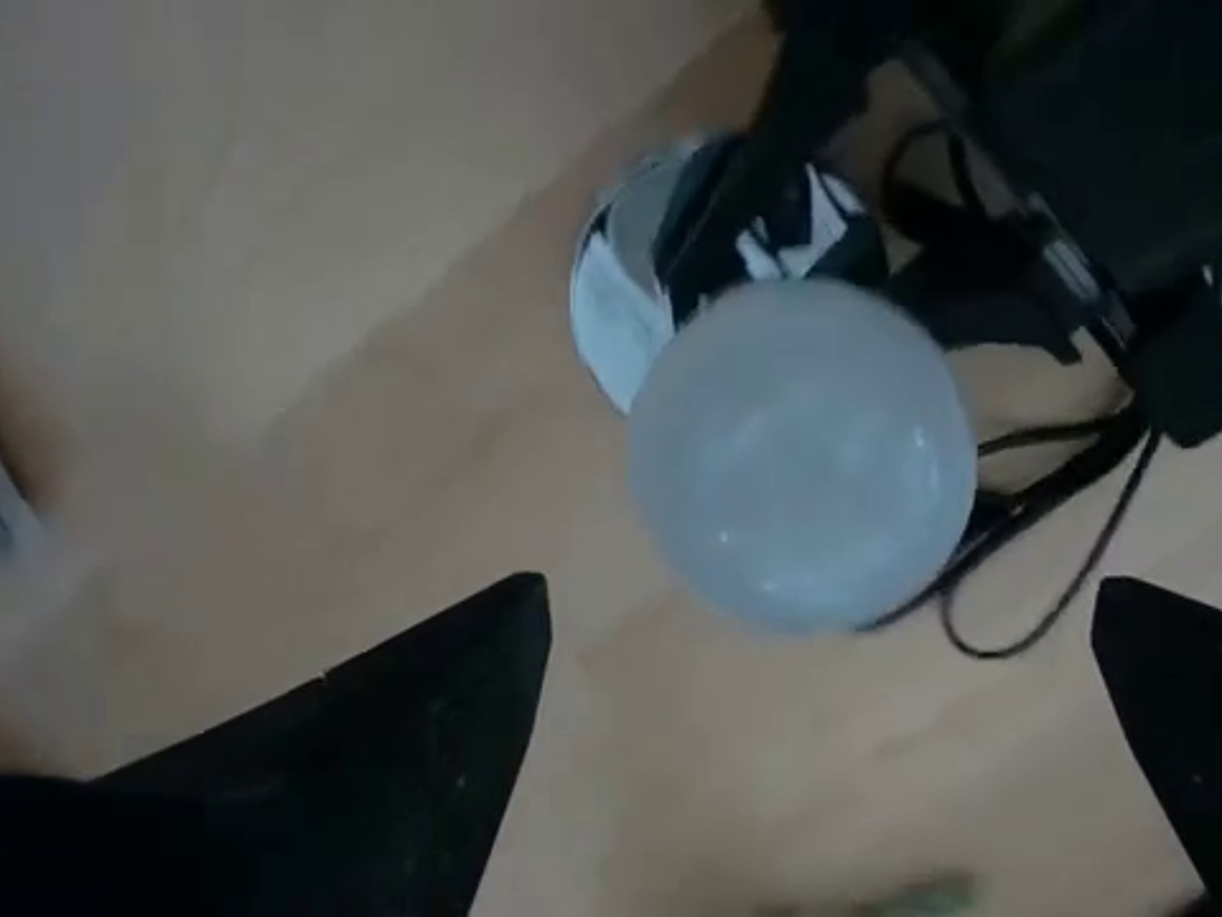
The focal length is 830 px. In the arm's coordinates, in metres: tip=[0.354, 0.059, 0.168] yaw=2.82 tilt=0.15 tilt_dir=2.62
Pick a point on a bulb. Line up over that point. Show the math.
Bulb: pixel (798, 431)
Where the gripper would land: (779, 519)
Error right in the picture ≈ 0.004 m
Error up in the picture ≈ 0.014 m
Picture right, in the arm's axes = (cos(yaw), sin(yaw)) = (cos(2.82), sin(2.82)) = (-0.949, 0.316)
Picture up, in the arm's axes = (-sin(yaw), cos(yaw)) = (-0.316, -0.949)
Move = error right * picture right + error up * picture up = 0.004 * (-0.949, 0.316) + 0.014 * (-0.316, -0.949) = (-0.008, -0.012) m
Goal = tip + move = (0.354, 0.059) + (-0.008, -0.012) = (0.346, 0.047) m
Distance to move = sqrt((-0.008)^2 + (-0.012)^2) = 0.014 m
Lined up to begin with (within 0.02 m)? 0.014 < 0.02, so yes
